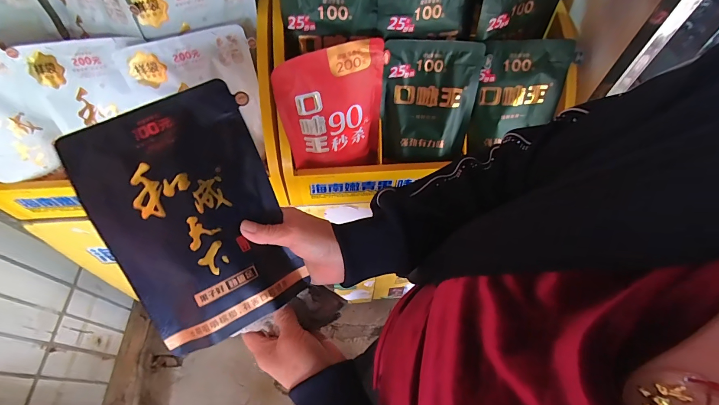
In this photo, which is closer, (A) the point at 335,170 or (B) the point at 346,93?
(B) the point at 346,93

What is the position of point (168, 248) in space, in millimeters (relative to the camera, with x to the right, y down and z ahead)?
(-174, 42, 304)

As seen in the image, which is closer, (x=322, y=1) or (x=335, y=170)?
(x=322, y=1)

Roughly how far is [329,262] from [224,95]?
19.7 cm

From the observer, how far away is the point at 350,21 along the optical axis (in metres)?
0.499

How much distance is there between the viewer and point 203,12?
1.557 feet

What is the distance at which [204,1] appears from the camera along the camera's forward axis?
0.467 meters

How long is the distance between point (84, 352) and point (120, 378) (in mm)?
209

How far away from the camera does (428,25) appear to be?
1.700ft

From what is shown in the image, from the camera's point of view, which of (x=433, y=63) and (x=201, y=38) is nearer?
(x=201, y=38)

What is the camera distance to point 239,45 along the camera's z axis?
495 millimetres

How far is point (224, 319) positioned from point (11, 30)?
0.570 m

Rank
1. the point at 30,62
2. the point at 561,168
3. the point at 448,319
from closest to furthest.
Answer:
the point at 448,319 → the point at 561,168 → the point at 30,62

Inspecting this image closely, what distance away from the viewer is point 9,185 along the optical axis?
1.801 ft

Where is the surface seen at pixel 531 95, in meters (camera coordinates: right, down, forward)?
(0.291, -0.181, 0.564)

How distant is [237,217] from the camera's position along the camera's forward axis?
0.323 m

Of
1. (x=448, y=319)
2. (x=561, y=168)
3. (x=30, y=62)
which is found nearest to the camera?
(x=448, y=319)

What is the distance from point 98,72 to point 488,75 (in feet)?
1.952

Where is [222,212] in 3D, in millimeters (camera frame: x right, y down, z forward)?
(-130, 10, 316)

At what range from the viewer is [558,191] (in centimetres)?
27.9

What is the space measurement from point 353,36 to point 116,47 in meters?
0.338

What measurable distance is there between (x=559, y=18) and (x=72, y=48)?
0.772 m

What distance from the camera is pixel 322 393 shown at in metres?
0.292
